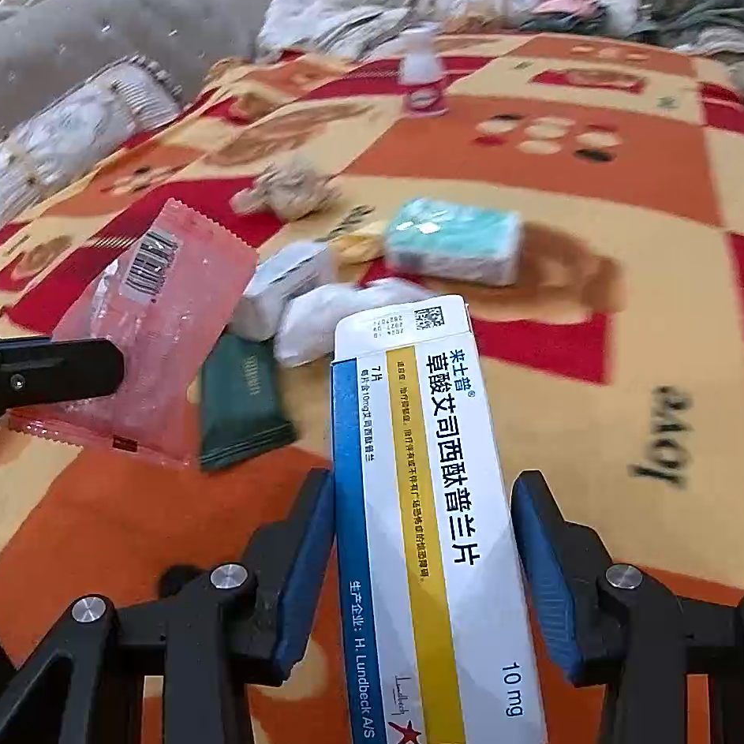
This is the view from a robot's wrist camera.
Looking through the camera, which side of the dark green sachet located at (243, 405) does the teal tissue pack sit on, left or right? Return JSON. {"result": "right"}
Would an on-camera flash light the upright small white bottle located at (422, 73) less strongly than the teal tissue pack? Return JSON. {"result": "yes"}
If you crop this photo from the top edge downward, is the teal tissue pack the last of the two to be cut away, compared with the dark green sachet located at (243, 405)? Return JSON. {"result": "no"}
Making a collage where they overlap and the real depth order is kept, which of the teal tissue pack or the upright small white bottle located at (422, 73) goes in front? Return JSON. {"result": "the teal tissue pack"}
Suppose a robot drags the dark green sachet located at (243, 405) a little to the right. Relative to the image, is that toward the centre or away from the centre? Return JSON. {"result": "toward the centre"}
